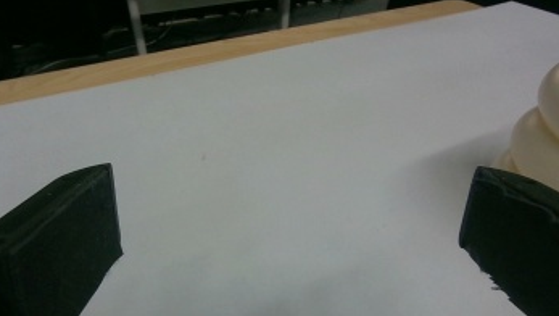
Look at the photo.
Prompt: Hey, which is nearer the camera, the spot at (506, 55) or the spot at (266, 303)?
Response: spot at (266, 303)

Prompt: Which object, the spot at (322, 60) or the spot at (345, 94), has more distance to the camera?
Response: spot at (322, 60)

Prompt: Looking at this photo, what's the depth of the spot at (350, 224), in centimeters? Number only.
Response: 22.7

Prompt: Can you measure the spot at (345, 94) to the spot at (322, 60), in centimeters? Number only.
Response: 7.6

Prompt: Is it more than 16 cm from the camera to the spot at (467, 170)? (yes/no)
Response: yes

